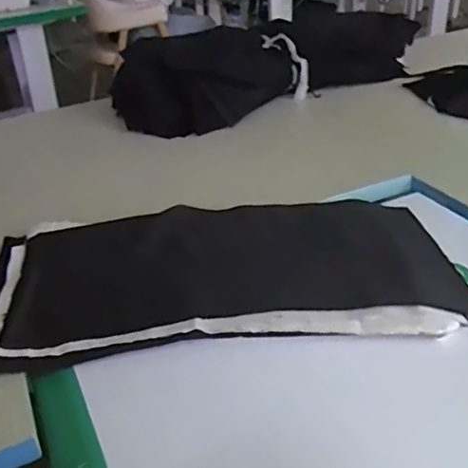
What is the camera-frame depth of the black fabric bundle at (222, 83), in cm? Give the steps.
Opposite edges: (111, 97), (307, 64)
Real size across the line of sight ≈ 38.5 cm
Size in pixels = sqrt((307 - 111)^2 + (97 - 64)^2) = 199 px
Focal length ≈ 550 px
Depth = focal length * real size / size in pixels = 550 * 38.5 / 199 = 106.4 cm
